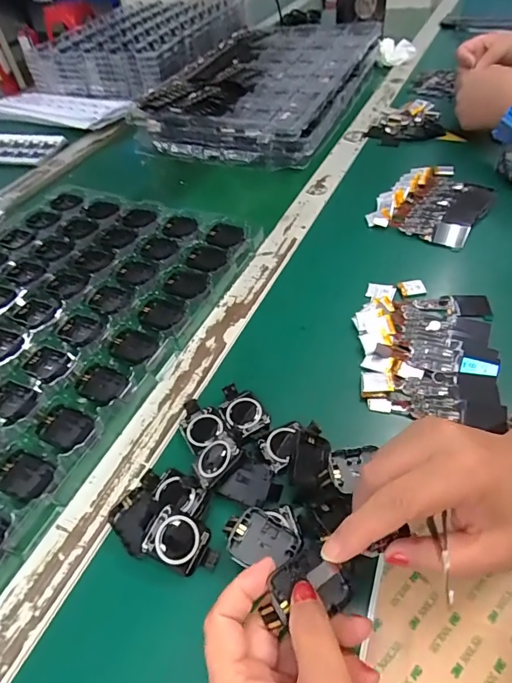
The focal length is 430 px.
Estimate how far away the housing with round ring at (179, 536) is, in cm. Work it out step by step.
Endpoints: (148, 525), (217, 562)
Real size ~ 5.1 cm
Size in pixels = sqrt((217 - 148)**2 + (562 - 525)**2) = 78 px
Distance = focal length * real size / size in pixels = 430 * 5.1 / 78 = 28.1 cm
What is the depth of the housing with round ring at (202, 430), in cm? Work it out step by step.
Endpoints: (184, 403), (214, 440)
Real size ~ 3.8 cm
Size in pixels = sqrt((214 - 184)**2 + (440 - 403)**2) = 48 px
Distance = focal length * real size / size in pixels = 430 * 3.8 / 48 = 34.0 cm
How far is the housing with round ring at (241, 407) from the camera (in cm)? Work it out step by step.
Endpoints: (229, 384), (254, 434)
Real size ~ 4.5 cm
Size in pixels = sqrt((254 - 229)**2 + (434 - 384)**2) = 56 px
Distance = focal length * real size / size in pixels = 430 * 4.5 / 56 = 34.6 cm
